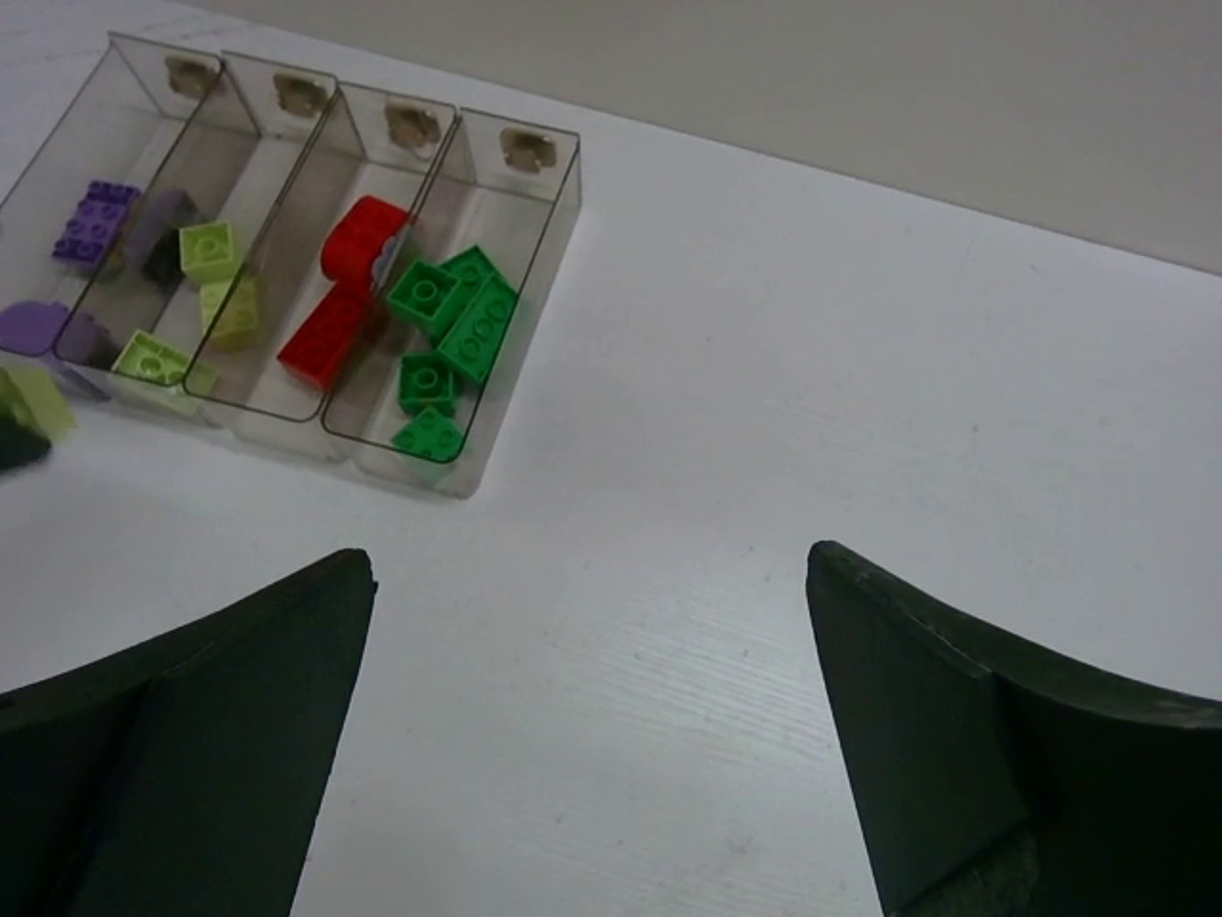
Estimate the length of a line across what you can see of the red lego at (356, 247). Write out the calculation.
Physical size ≈ 5.9 cm
Edge pixels: (338, 284), (381, 201)
Size in the image = √((381 - 338)² + (284 - 201)²) = 93 px
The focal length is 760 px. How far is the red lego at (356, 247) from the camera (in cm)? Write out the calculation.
Depth = focal length · physical size / size in the image = 760 · 5.9 / 93 = 48.2 cm
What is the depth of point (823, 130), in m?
0.505
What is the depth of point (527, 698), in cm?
40.0
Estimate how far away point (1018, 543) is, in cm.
43.8
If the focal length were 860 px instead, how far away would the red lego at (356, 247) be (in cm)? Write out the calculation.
Depth = focal length · physical size / size in the image = 860 · 5.9 / 93 = 54.6 cm
